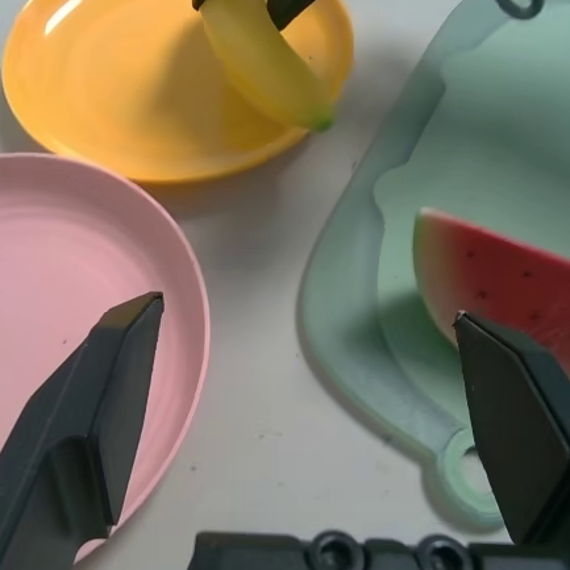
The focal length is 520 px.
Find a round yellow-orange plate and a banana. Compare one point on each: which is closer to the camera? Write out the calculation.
Round yellow-orange plate: at (113, 79), depth ≈ 32.0 cm
Banana: at (265, 70), depth ≈ 25.6 cm
Depths: 25.6 < 32.0
Closer: banana
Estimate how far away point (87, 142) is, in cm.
29.4
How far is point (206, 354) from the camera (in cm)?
22.6
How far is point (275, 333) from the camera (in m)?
0.249
